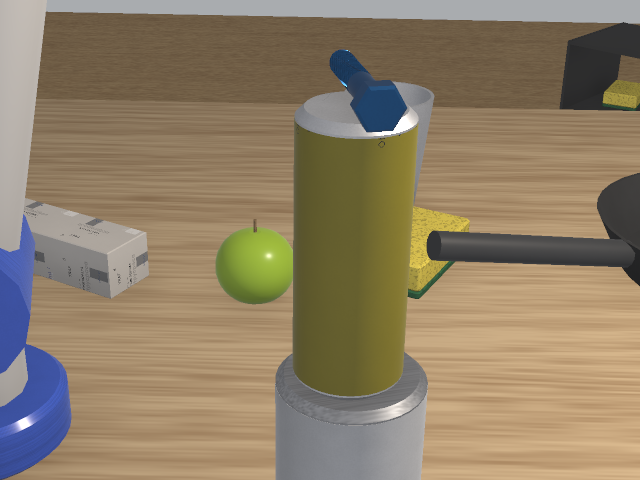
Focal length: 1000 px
the can at column 350, row 248 width (centimeters): 5.2
line length the bolt at column 368, row 94 to the can at column 350, row 248 (centimeters): 7.1
